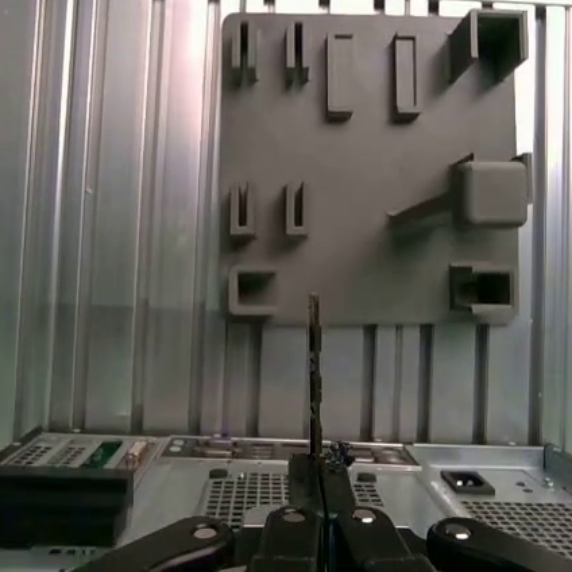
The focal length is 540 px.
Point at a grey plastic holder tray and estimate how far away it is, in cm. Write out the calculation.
Position in the image: (375, 181)
Endpoints: (372, 16), (375, 322)
Size in pixels = sqrt((375 - 372)^2 + (322 - 16)^2) = 306 px
True size ≈ 21.4 cm
Depth = focal length * true size / size in pixels = 540 * 21.4 / 306 = 37.8 cm
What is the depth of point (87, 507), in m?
0.220
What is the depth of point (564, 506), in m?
0.301
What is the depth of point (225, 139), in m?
0.369
